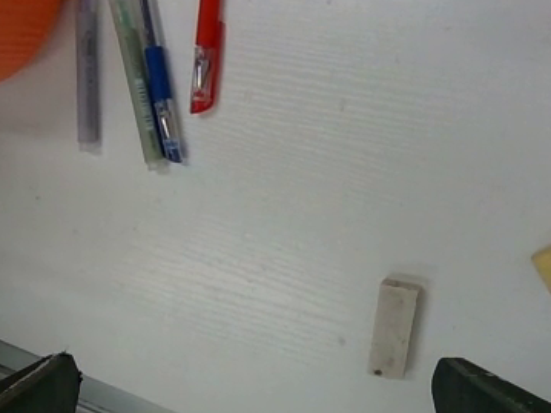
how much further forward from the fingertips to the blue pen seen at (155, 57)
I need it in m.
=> 0.236 m along the approach axis.
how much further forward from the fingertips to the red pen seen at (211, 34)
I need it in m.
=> 0.231 m along the approach axis.
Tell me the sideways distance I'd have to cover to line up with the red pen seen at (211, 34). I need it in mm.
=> It's 23 mm to the left.
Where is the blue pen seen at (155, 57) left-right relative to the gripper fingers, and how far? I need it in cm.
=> About 5.5 cm to the left.
